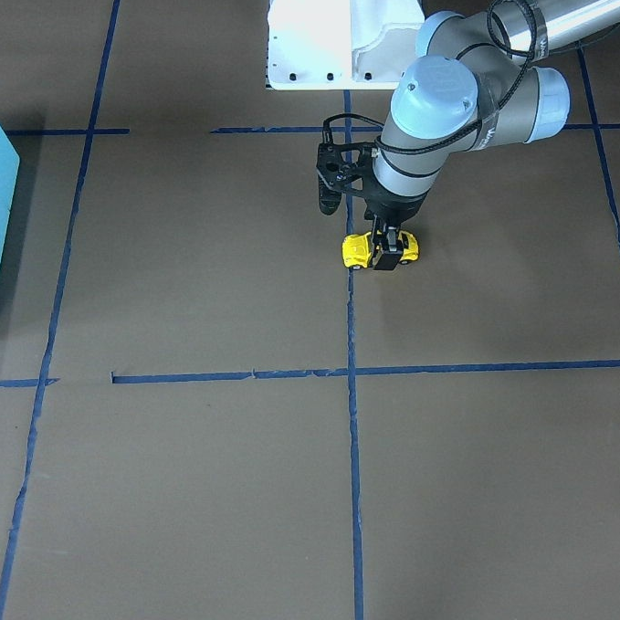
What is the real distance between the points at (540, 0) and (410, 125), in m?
0.267
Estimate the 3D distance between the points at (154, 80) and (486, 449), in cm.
77.0
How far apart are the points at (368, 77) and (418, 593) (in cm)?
76.0
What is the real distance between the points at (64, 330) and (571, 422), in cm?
68.0
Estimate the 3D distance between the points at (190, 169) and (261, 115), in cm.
14.6
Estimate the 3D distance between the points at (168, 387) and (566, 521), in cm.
52.8
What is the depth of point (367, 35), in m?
1.032
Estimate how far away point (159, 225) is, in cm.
91.4
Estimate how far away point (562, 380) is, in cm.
84.4
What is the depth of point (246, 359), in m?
0.838
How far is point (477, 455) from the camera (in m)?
0.798
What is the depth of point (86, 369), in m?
0.817
